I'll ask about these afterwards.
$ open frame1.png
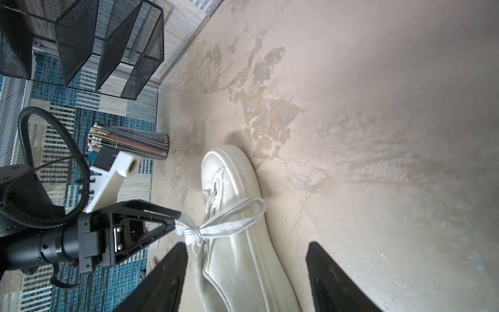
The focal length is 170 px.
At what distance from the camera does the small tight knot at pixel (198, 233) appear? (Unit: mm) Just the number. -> 219
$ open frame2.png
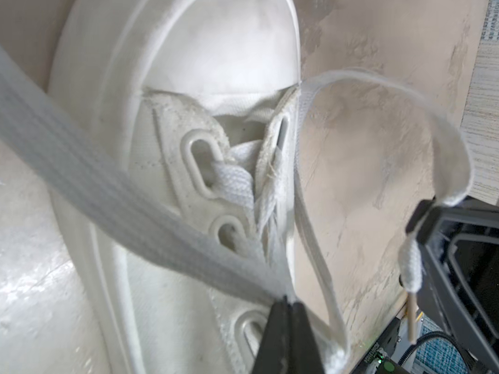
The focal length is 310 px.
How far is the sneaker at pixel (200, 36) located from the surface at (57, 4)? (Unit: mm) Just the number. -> 55
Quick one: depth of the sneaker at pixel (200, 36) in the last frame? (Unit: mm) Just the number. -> 96
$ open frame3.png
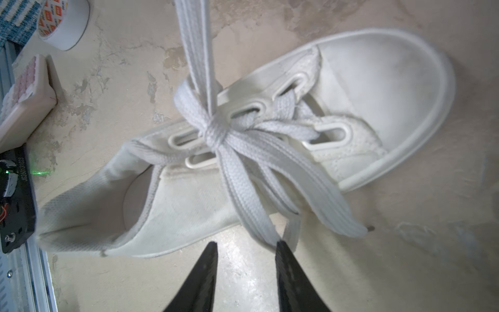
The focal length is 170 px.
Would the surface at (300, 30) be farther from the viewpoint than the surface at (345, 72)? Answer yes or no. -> Yes.
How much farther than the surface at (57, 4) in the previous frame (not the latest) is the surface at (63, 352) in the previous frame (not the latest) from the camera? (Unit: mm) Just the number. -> 49
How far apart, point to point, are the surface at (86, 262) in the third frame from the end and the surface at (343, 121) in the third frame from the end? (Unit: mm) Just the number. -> 317
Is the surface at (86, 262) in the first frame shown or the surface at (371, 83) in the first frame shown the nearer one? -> surface at (371, 83) in the first frame shown
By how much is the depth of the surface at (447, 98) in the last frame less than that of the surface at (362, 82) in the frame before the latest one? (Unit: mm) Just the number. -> 171
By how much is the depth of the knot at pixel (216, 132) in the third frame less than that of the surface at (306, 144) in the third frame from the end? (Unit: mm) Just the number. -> 114
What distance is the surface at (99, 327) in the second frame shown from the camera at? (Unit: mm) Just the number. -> 167
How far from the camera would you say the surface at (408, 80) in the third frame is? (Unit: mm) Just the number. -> 81
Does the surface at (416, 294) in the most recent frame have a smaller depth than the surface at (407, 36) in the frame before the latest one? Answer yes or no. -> Yes.
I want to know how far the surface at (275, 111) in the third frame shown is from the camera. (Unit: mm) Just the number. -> 98
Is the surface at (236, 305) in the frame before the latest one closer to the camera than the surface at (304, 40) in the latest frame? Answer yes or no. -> Yes.
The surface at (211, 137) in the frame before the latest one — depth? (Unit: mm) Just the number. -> 109
